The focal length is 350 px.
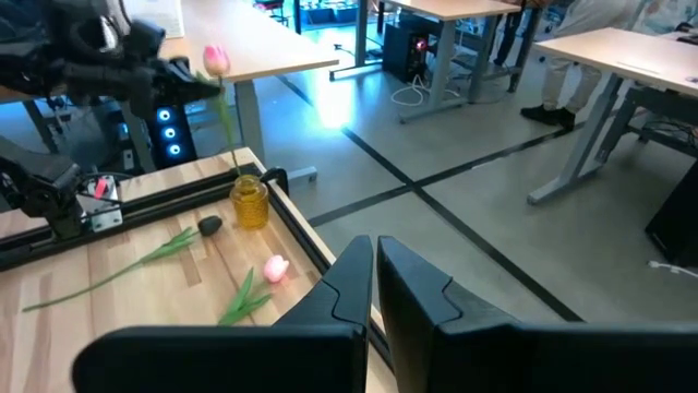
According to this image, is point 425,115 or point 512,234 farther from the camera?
point 425,115

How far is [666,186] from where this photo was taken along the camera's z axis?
2.270m

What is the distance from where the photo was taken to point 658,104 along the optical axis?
77.30 inches

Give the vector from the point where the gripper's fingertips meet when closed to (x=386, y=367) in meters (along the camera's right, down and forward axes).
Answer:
(0.046, 0.229, 0.392)

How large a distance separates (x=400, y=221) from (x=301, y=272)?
4.559 ft

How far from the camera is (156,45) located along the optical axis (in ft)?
1.647

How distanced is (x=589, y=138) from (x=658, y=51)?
49.1 centimetres

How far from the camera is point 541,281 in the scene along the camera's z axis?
65.24 inches

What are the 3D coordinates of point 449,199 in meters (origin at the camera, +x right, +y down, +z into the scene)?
(0.621, 0.037, 2.139)

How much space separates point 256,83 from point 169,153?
1.628m

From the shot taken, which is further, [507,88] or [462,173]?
[507,88]

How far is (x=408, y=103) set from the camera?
125.96 inches

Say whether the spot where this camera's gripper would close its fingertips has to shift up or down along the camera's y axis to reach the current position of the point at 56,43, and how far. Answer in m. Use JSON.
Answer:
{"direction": "up", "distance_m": 0.216}

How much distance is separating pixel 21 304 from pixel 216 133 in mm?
2186

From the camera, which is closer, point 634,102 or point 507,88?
point 634,102

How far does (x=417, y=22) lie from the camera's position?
11.242ft

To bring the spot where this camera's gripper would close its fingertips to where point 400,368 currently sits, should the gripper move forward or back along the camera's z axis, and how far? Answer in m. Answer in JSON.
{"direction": "back", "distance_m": 0.028}

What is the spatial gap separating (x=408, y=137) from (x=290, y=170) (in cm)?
97.4

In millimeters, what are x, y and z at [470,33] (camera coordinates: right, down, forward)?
(1066, -1374, 3035)

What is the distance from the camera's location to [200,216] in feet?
2.440

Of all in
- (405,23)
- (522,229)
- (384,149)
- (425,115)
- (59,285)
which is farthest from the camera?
(405,23)

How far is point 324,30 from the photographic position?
192.33 inches

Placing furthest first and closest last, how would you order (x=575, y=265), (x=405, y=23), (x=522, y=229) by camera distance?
1. (x=405, y=23)
2. (x=522, y=229)
3. (x=575, y=265)

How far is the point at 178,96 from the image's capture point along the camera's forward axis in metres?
0.517

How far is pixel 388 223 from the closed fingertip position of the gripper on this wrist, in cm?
187.0

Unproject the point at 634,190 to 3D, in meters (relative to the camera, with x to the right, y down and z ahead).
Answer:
(1.824, -0.015, 2.225)

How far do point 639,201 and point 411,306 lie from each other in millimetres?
2734
